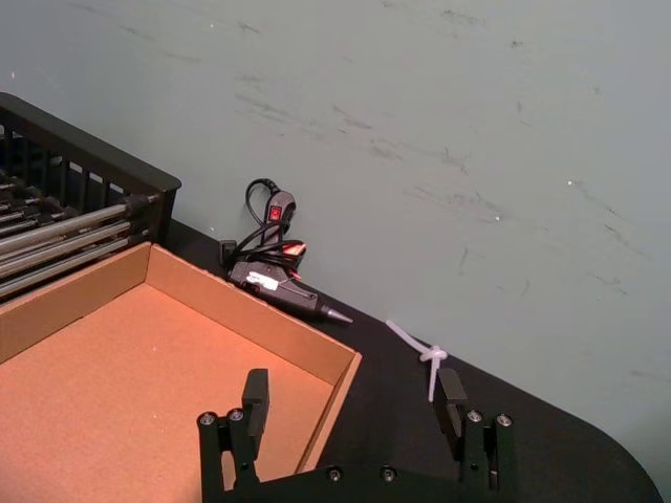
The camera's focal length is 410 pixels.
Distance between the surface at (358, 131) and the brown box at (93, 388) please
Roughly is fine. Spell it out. Eleven inches
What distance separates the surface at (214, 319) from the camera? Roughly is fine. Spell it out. Fourteen inches
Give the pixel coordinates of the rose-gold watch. Can't see any rose-gold watch
